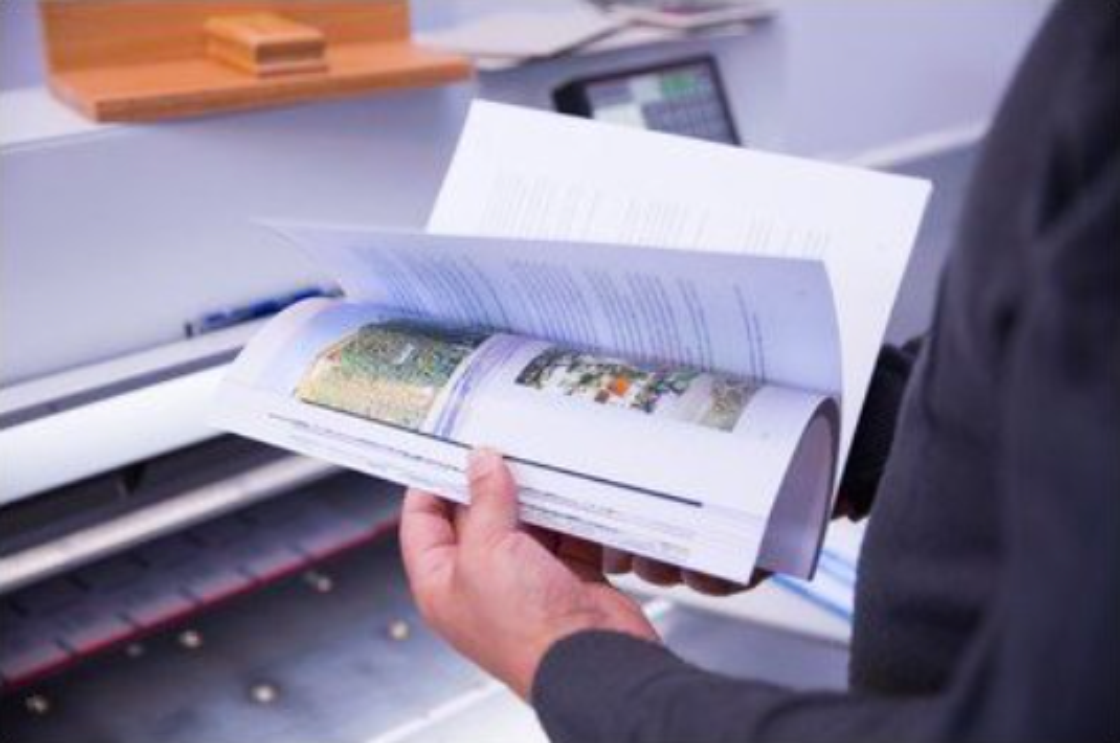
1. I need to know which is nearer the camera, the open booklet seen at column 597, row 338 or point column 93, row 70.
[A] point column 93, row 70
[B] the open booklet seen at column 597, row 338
[B] the open booklet seen at column 597, row 338
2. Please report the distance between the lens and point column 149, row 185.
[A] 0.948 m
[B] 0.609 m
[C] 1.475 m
[C] 1.475 m
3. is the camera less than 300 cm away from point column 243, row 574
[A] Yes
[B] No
[A] Yes
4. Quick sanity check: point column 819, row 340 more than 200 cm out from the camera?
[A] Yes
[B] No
[B] No
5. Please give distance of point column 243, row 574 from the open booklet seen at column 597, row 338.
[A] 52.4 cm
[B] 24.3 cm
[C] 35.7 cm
[A] 52.4 cm
